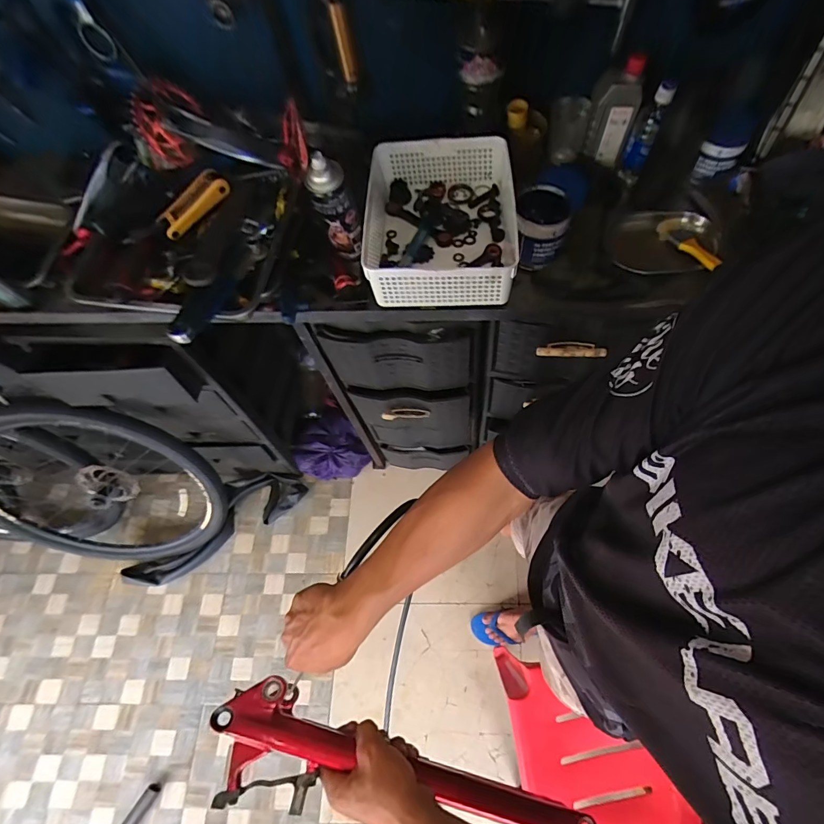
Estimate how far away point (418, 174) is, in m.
0.690
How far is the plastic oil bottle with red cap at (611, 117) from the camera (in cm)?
75.2
